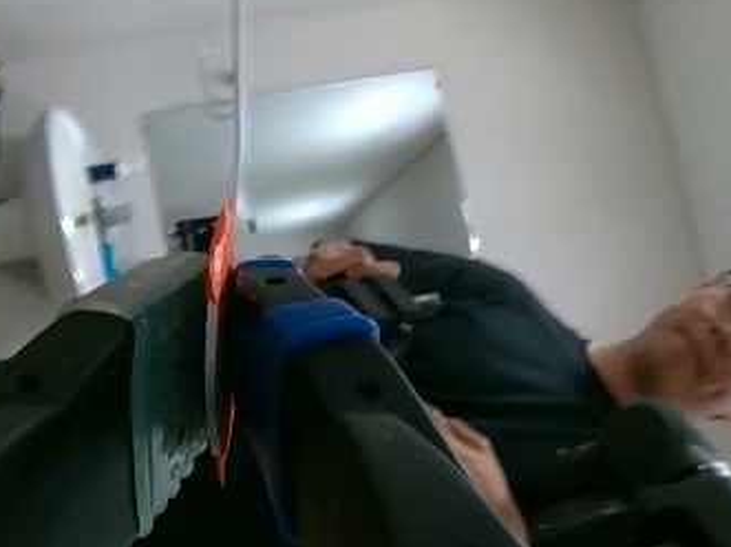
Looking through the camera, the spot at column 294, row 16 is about 2.4 metres away.
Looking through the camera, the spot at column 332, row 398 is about 0.1 metres away.
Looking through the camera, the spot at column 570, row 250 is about 2.5 metres away.
